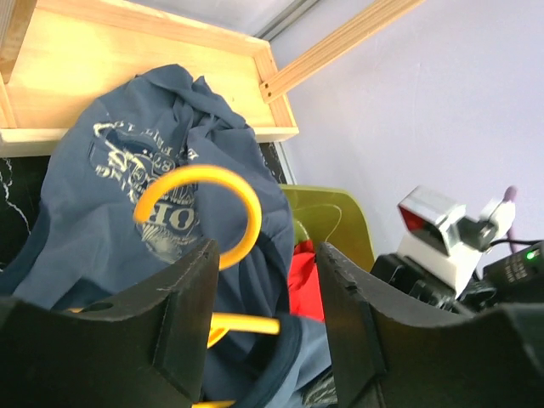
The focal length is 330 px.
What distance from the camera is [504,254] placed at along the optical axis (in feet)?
1.985

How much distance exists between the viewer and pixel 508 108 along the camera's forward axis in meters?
0.572

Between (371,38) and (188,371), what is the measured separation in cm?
76.0

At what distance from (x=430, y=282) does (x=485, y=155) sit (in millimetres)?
486

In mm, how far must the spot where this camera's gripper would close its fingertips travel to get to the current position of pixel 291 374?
101

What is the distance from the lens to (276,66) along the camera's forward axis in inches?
31.39

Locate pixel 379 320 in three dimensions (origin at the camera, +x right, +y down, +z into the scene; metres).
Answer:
(0.022, 0.024, 0.069)

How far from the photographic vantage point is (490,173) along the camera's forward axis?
607 mm

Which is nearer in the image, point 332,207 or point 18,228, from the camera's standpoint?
point 18,228

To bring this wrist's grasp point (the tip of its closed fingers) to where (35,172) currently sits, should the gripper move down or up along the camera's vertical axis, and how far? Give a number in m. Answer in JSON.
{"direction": "up", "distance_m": 0.064}

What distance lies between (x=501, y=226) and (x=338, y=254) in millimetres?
153

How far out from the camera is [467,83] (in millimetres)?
604

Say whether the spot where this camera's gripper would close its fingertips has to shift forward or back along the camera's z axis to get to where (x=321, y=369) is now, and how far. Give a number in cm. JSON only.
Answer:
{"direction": "forward", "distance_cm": 7.6}

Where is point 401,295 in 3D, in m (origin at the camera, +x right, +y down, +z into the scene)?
(0.036, 0.025, 0.092)

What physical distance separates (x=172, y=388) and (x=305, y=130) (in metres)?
0.805

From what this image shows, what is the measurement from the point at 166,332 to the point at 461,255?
22.0 cm

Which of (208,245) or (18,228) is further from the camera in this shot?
(18,228)

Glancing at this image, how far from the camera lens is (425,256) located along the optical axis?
0.831ft

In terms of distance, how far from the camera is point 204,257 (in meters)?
0.124

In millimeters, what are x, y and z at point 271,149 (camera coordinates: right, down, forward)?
(-4, -138, 791)

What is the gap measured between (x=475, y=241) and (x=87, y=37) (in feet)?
1.961

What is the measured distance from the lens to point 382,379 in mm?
64

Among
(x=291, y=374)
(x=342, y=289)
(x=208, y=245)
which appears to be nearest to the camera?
(x=342, y=289)

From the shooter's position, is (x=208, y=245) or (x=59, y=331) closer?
(x=59, y=331)

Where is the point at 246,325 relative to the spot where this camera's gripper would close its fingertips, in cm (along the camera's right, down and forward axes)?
(-1.3, 4.9, 3.9)

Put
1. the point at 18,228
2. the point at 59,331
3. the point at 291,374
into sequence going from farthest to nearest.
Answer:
the point at 18,228 > the point at 291,374 > the point at 59,331

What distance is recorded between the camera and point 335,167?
81.0 cm
